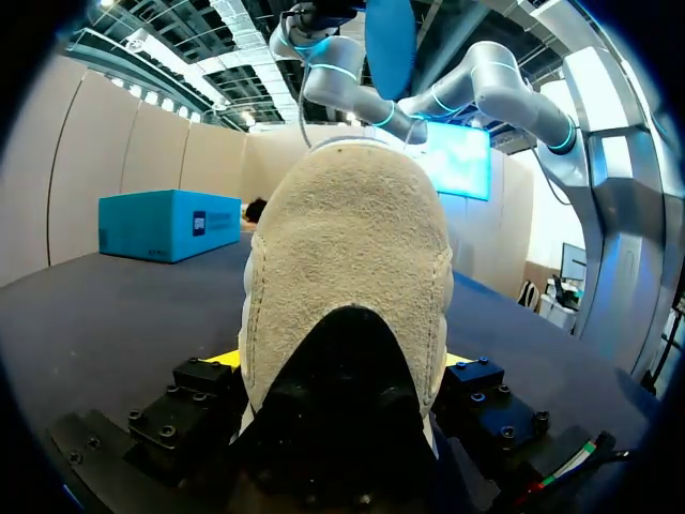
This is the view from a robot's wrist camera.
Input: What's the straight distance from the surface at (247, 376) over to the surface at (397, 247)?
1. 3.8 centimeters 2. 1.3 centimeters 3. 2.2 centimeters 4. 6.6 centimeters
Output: 4. 6.6 centimeters
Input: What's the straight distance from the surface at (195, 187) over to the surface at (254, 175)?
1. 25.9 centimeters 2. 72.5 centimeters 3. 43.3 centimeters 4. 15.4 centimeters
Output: 2. 72.5 centimeters
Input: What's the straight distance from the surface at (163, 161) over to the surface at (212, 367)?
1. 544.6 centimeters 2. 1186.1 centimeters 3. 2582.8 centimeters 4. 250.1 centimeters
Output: 4. 250.1 centimeters
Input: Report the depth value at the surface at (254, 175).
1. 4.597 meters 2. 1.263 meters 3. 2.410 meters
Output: 3. 2.410 meters
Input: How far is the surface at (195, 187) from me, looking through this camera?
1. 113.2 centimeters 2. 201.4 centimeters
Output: 2. 201.4 centimeters
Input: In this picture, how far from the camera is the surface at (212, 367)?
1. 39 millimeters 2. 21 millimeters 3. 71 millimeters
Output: 3. 71 millimeters
